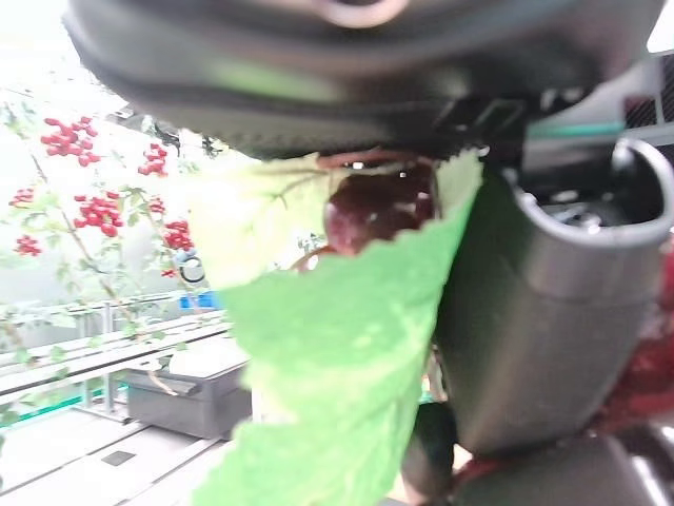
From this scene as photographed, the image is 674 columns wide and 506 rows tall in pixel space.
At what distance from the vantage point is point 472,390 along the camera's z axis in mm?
65

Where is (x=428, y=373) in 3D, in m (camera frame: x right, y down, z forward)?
(0.018, 0.028, 0.082)

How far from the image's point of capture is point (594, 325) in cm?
5.1

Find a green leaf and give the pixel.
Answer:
[326, 349]

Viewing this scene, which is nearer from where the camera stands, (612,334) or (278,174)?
(612,334)

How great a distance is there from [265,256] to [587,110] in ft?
0.218

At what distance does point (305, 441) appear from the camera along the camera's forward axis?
65 millimetres

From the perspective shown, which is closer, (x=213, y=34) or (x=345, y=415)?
(x=213, y=34)

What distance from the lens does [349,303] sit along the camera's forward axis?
0.201 feet

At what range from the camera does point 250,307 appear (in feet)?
0.211

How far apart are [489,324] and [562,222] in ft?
0.066

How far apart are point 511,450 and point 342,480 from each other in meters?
0.037

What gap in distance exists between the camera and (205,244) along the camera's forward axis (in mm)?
76

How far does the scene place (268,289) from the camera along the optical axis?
0.064 metres

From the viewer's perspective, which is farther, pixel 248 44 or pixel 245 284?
pixel 245 284

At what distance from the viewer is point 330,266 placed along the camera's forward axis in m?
0.061

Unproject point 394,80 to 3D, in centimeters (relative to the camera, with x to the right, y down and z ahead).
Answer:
(0.6, -2.7, 4.7)
